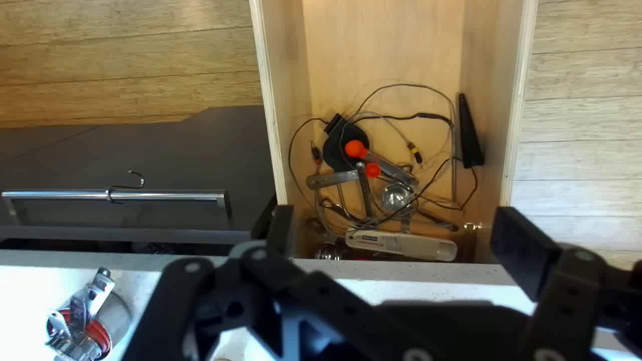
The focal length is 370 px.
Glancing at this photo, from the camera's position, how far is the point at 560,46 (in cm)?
102.0

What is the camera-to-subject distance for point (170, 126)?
3.641ft

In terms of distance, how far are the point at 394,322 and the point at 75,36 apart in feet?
5.427

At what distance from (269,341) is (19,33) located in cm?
178.5

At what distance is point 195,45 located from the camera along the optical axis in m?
1.283

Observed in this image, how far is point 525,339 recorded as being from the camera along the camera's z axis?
0.075 m

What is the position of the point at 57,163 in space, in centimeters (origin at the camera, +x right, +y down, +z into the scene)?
(-60.7, -4.2, 84.2)

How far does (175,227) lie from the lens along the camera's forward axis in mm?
471

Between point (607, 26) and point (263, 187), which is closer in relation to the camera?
point (263, 187)

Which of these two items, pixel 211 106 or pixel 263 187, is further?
pixel 211 106

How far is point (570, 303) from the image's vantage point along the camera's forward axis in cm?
8.8

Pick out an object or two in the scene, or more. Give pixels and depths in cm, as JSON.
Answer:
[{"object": "bar handle", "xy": [113, 195], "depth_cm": 52.1}]

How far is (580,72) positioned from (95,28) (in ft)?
5.195

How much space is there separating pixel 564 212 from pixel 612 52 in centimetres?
51.2

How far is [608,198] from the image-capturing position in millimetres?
1190

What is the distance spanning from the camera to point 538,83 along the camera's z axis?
1.074 m

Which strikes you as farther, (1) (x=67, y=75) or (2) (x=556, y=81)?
(1) (x=67, y=75)

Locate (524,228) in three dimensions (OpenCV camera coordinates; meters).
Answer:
(0.075, 0.017, 0.137)
